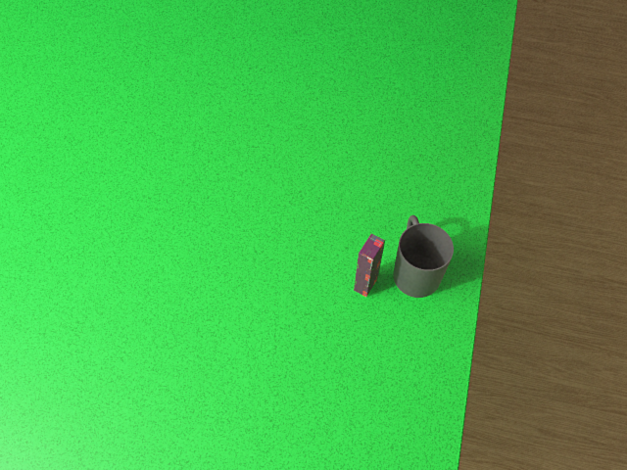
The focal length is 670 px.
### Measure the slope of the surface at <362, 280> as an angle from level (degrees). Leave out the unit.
90

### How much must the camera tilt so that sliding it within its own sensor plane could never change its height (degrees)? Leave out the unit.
30

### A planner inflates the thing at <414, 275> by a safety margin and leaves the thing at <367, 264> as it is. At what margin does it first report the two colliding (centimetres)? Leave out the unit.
2

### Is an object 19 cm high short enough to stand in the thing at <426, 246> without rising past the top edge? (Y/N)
N.

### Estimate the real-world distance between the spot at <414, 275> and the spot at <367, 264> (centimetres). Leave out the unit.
8

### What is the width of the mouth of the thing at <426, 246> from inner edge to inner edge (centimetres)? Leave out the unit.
8

